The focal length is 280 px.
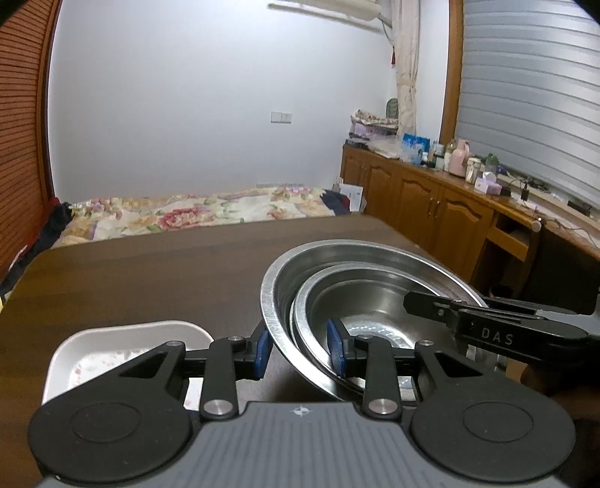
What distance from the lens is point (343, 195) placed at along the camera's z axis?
1544 millimetres

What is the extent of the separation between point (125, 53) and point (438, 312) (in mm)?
2292

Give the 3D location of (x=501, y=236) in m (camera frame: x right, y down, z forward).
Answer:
(0.911, -0.109, 1.043)

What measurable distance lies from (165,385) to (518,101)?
6.451 ft

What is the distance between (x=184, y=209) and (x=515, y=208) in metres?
1.58

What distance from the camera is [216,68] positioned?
1.59 meters

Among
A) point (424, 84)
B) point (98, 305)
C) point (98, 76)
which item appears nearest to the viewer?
point (98, 305)

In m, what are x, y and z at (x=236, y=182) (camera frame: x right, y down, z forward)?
(-0.533, -0.618, 2.106)

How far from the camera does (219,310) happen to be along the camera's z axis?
28.1cm

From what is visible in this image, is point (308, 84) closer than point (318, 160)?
Yes

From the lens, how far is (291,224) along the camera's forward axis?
49.3cm

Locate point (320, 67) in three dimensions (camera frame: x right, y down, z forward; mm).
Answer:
(136, -1541, 1844)

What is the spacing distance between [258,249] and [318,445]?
0.37 m

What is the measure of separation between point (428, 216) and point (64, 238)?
1.80 metres

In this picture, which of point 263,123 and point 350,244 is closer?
point 350,244

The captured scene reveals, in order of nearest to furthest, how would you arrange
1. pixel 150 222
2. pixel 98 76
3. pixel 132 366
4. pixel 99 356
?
pixel 132 366
pixel 99 356
pixel 150 222
pixel 98 76

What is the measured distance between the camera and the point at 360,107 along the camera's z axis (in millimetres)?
2122

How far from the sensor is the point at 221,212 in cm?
121.6

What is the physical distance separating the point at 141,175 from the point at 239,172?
0.78m

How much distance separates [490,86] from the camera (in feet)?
4.08

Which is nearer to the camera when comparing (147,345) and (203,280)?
(147,345)

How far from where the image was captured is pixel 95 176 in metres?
1.62

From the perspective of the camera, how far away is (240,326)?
0.865 ft
